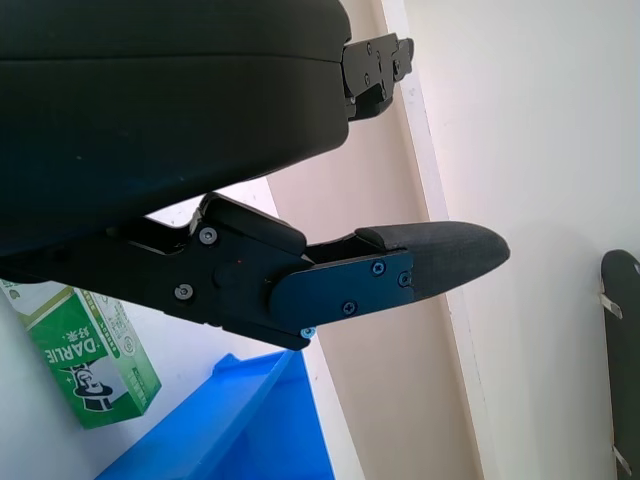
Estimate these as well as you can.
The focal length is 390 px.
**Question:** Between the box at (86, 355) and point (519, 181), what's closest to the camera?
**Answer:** the box at (86, 355)

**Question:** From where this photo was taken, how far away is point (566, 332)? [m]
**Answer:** ~0.747 m

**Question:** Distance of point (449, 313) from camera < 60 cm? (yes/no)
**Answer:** no

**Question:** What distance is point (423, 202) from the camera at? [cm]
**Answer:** ~61.5 cm

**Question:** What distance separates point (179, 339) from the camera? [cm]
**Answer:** ~30.1 cm

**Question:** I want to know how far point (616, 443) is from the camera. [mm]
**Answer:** ~828 mm

